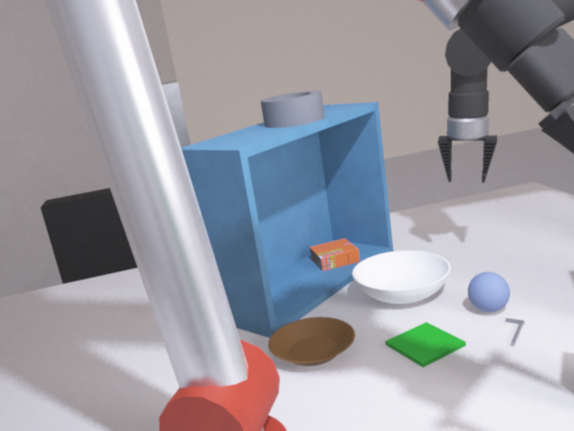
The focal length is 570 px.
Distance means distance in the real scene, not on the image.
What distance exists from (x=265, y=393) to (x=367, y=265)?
503mm

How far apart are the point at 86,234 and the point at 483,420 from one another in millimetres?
1491

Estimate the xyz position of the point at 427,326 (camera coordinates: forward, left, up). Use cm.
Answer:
(92.4, -22.8, -17.9)

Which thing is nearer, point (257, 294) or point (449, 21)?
point (449, 21)

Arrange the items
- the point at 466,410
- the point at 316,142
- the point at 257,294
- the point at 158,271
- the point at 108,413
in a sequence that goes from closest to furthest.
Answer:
the point at 158,271 → the point at 466,410 → the point at 108,413 → the point at 257,294 → the point at 316,142

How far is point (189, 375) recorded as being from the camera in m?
0.610

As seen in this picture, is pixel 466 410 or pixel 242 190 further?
pixel 242 190

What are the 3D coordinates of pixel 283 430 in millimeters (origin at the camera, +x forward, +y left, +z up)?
(691, 4, -260)

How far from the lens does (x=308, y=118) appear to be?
3.386 feet

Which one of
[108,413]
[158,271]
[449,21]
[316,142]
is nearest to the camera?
[449,21]

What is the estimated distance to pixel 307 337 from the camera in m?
0.955

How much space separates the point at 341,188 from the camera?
1.280 m

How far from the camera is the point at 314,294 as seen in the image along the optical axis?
42.70 inches

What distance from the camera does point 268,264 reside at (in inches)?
46.56

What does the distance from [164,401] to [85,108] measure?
48.4 cm

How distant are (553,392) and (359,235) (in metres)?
0.611

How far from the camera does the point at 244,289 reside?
98.2cm

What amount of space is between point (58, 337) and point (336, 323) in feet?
1.805

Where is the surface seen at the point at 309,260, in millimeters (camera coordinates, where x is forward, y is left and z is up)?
(1249, -49, -98)

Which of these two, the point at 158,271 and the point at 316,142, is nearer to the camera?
the point at 158,271

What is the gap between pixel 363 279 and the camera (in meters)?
1.087

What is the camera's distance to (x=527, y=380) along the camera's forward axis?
0.767 metres

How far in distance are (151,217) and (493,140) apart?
0.699 metres
